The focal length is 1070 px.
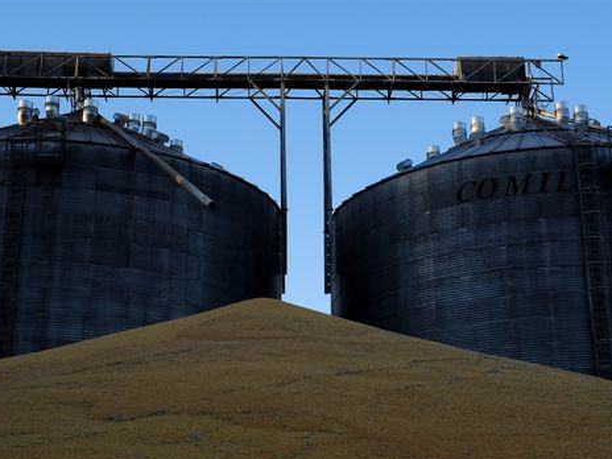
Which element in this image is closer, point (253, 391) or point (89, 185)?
point (253, 391)

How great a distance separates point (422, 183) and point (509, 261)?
5046 mm

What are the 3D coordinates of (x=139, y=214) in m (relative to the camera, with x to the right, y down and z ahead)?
(-5.97, -0.54, 38.33)

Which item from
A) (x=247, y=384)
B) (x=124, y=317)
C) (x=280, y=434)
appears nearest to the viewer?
(x=280, y=434)

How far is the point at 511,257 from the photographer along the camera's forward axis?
36.7 metres

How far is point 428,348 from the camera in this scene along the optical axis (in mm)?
24848

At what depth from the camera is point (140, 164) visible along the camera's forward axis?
129 feet

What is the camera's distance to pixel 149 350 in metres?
23.9

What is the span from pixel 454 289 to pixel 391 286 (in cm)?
309

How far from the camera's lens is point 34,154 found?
126 feet

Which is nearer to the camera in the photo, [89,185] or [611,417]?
[611,417]

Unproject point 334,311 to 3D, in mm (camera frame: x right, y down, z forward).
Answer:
(1173, 3409, 44386)

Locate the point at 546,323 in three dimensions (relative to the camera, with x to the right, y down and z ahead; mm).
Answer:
(7970, 3122, 35547)

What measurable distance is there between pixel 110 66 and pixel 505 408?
111 ft

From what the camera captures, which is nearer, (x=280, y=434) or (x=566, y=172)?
(x=280, y=434)

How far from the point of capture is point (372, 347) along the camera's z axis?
80.0 ft

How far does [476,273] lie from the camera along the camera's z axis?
37.1 metres

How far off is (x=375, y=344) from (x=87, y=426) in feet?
30.4

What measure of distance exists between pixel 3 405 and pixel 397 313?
71.9 feet

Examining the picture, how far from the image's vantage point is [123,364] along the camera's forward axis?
22.4m

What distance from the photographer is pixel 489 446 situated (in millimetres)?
16777

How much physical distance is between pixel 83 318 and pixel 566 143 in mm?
18184

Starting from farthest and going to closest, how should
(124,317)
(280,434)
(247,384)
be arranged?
(124,317)
(247,384)
(280,434)
